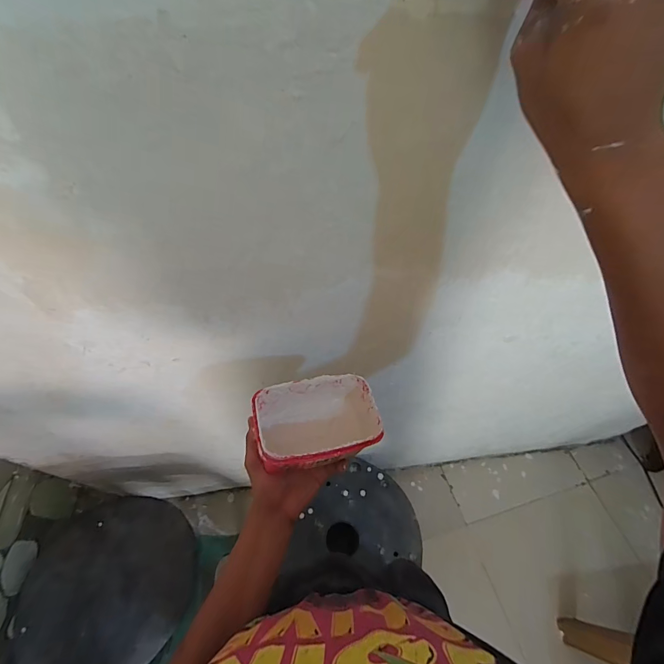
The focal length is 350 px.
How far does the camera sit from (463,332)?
64.2 centimetres

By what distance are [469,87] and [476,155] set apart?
6.9 centimetres

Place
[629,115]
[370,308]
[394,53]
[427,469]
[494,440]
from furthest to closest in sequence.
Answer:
[427,469] → [494,440] → [370,308] → [394,53] → [629,115]

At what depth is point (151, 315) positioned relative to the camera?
49.2 cm

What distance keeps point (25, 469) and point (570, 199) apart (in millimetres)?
1215

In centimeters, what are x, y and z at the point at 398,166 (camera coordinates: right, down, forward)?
(6.7, -16.7, 35.0)

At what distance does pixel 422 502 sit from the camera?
4.980 ft

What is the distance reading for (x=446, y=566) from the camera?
1402mm

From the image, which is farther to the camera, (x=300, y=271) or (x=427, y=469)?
(x=427, y=469)

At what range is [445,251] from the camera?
0.460 meters

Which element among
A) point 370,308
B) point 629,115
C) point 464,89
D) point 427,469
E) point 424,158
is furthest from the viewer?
point 427,469

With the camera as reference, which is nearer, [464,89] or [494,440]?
[464,89]

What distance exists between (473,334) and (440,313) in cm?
11.9

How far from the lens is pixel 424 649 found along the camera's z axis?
0.271m

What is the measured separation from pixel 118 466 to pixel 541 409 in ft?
4.337

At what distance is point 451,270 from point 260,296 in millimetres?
267

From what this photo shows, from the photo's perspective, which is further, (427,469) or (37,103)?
(427,469)

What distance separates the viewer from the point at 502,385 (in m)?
0.915

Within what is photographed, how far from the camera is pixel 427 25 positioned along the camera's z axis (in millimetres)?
250

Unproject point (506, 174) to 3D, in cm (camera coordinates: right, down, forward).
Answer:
(18.0, -16.4, 35.9)

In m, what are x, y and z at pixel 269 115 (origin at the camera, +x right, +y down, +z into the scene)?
(-0.052, -0.180, 0.287)

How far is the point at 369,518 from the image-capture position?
1153 mm
